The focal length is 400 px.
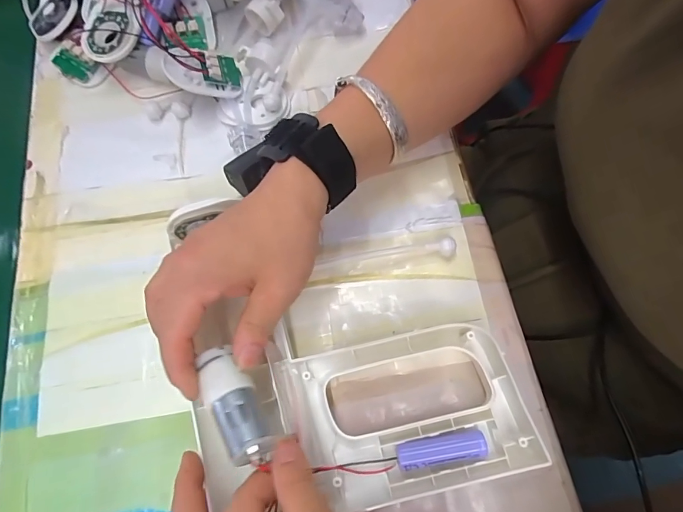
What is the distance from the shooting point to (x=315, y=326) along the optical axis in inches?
10.75

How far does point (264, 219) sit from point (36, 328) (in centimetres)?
20.1

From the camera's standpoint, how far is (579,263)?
0.295 meters

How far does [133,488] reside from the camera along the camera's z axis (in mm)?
248

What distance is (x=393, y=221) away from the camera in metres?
0.295

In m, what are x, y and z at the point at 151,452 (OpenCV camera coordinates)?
(-0.119, 0.123, 0.255)

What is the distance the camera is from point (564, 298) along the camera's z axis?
0.987 ft

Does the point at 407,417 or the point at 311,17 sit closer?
the point at 407,417

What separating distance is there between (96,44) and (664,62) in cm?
38.0

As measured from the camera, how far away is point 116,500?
247mm

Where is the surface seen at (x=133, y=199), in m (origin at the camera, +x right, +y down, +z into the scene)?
(-0.160, -0.044, 0.314)

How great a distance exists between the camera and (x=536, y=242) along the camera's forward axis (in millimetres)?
319

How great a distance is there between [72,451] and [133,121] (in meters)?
0.247

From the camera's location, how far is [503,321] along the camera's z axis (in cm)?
26.9

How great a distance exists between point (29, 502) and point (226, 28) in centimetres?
38.4

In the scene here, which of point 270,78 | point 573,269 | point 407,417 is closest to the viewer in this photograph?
point 407,417

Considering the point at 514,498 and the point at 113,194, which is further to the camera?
the point at 113,194

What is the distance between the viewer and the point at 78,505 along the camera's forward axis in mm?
247

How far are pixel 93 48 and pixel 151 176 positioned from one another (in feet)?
0.376

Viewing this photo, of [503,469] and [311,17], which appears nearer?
[503,469]

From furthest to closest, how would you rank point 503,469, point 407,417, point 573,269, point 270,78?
point 270,78 > point 573,269 > point 407,417 > point 503,469

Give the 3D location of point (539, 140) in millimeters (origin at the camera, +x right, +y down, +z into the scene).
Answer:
(173, -101, 347)

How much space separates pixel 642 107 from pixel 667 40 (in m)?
0.027
